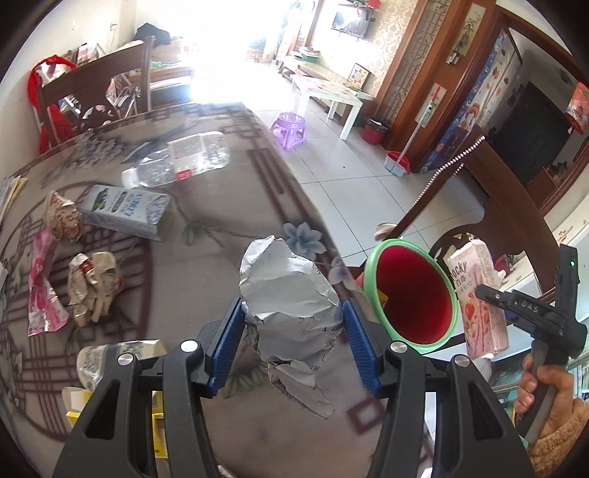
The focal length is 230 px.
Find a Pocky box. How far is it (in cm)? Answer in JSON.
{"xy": [476, 320], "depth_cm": 22.7}
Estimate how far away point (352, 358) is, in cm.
22.7
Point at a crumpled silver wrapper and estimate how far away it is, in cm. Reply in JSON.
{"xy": [290, 294], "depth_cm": 10.8}
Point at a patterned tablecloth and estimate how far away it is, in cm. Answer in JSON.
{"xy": [220, 220], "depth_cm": 28.9}
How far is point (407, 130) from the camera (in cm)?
181.2
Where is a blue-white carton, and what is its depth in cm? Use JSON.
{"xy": [124, 209], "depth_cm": 22.2}
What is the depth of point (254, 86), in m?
2.423
